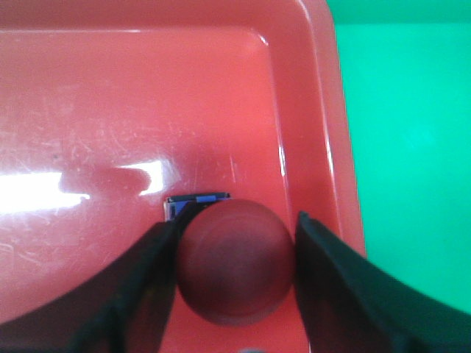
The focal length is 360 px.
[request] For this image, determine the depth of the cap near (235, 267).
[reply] Roughly 10.6 cm.
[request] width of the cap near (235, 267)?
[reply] Roughly 3.6 cm.
